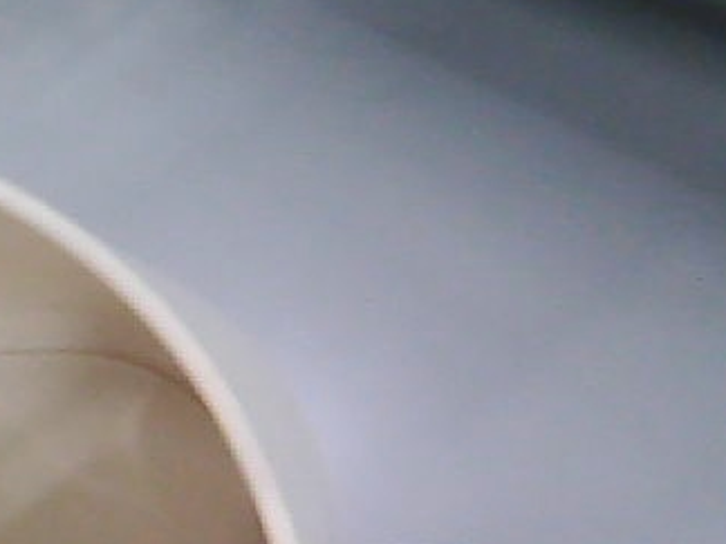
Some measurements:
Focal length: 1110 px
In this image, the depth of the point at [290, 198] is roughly 5 ft.
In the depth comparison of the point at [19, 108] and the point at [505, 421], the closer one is the point at [505, 421].
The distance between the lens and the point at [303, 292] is 5 ft.
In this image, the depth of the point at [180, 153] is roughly 5 ft.
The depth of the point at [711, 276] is 5 ft.
